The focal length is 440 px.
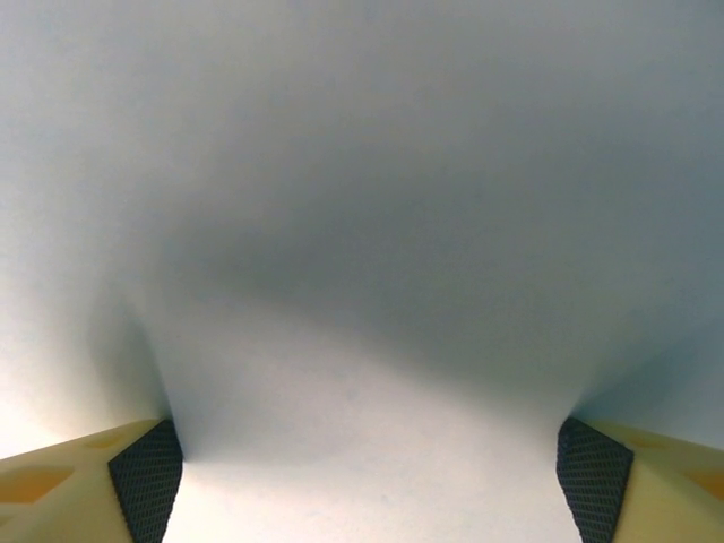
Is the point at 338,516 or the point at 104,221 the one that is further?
the point at 338,516

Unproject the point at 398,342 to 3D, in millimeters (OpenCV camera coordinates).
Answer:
(7, 12, 84)

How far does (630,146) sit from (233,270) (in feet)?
0.22

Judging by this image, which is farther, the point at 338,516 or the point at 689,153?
the point at 338,516

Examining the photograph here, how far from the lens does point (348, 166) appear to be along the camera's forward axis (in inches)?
2.72

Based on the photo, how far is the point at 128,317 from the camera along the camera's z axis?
0.08 m

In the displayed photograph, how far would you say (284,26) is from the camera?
0.06 m

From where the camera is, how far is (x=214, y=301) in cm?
8.0

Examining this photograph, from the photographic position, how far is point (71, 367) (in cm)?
8.8

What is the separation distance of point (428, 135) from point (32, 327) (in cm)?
8.1

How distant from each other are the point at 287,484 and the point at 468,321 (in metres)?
0.06

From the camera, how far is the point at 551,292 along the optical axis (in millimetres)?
78

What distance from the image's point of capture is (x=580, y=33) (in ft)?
0.20

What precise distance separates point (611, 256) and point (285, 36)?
0.205 ft

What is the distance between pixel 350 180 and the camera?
70 mm

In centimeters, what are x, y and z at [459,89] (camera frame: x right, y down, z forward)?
(1.4, -2.7, 6.4)

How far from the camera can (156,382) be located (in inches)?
3.50

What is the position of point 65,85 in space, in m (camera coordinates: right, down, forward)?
(-0.044, -0.028, 0.065)

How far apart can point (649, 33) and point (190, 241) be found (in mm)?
76

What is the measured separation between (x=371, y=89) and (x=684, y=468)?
73 mm
